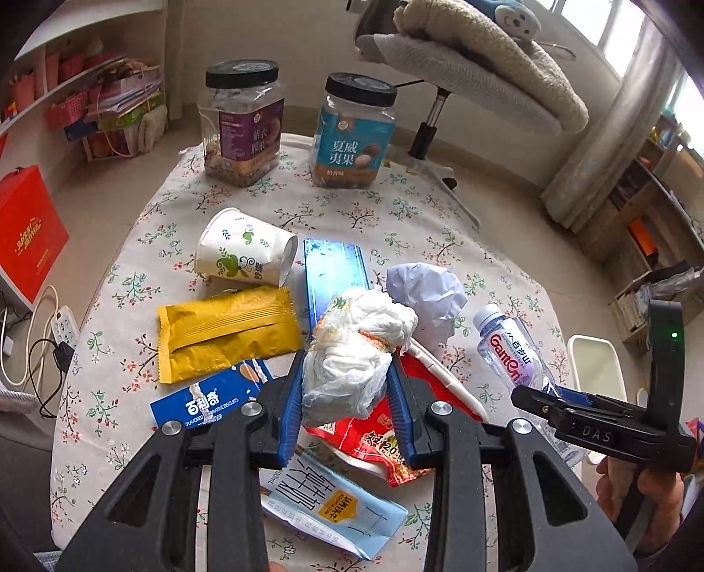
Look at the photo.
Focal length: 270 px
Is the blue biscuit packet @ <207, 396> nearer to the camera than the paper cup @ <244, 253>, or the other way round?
The blue biscuit packet is nearer the lens.
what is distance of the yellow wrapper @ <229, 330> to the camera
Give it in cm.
About 20.9cm.
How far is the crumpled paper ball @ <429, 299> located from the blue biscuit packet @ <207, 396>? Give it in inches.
Just about 7.8in.
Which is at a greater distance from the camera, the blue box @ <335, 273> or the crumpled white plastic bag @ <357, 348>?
Farther: the blue box
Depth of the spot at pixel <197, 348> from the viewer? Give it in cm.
Depth: 19.9cm.
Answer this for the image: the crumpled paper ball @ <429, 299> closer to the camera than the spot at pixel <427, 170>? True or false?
true
